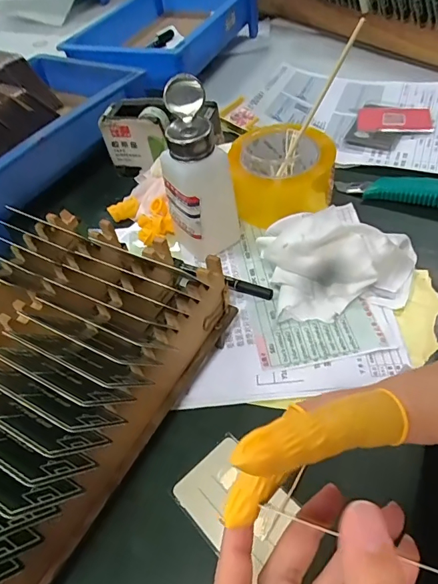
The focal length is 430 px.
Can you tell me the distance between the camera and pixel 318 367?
0.34 m

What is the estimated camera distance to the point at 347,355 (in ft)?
1.11

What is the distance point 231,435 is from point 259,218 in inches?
9.02

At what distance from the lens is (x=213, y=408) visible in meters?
0.33

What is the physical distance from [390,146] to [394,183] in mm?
75

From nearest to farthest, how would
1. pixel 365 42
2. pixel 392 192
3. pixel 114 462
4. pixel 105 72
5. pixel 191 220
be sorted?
pixel 114 462 → pixel 191 220 → pixel 392 192 → pixel 105 72 → pixel 365 42

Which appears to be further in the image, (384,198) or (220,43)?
(220,43)

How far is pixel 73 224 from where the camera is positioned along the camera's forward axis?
1.295ft

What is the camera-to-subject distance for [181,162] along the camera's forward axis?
0.36 metres

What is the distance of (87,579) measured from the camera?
26.3cm

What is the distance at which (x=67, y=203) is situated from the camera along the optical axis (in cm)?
50.2

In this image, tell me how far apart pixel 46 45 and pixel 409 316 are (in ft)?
2.97

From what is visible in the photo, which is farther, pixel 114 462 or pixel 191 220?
pixel 191 220

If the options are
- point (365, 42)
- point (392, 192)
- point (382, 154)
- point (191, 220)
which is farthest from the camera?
point (365, 42)

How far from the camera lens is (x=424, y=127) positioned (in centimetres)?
51.0

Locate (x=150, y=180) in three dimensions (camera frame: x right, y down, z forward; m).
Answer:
(-0.081, -0.131, 0.506)

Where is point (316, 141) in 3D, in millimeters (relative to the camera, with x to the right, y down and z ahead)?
(100, -153, 437)

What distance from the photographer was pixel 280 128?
44.7 cm

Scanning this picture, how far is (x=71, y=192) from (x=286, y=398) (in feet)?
1.14

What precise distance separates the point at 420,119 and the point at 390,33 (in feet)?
0.66

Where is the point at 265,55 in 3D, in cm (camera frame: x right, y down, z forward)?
(7.7, -39.5, 71.7)

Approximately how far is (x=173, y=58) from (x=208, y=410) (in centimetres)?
47.3
